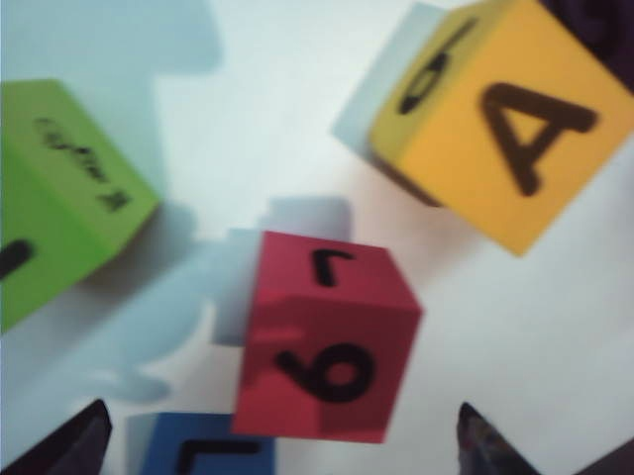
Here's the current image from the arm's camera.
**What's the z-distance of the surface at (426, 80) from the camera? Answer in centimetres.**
That's 12.4 cm.

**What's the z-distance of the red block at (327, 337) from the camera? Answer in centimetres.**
That's 12.6 cm.

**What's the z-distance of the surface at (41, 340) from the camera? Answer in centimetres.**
That's 17.5 cm.

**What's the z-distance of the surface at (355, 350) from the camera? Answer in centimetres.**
That's 12.9 cm.

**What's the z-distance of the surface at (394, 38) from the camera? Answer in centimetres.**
That's 15.0 cm.

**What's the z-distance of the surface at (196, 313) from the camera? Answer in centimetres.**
That's 17.8 cm.

